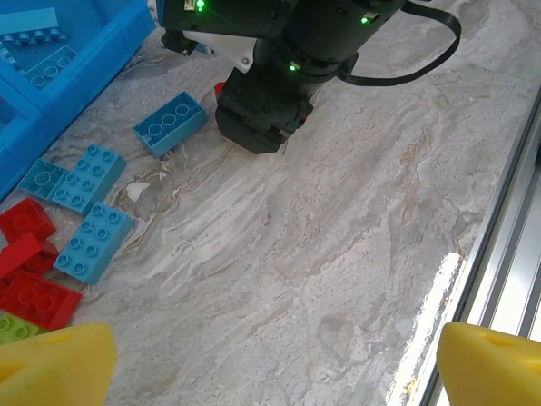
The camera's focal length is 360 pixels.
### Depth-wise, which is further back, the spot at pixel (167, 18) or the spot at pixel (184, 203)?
spot at pixel (184, 203)

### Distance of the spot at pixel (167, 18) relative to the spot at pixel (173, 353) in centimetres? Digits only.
23.4

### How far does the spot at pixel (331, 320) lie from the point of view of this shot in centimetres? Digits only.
28.8

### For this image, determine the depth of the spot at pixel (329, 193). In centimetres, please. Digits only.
33.4

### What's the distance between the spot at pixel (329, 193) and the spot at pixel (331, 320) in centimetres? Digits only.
11.4

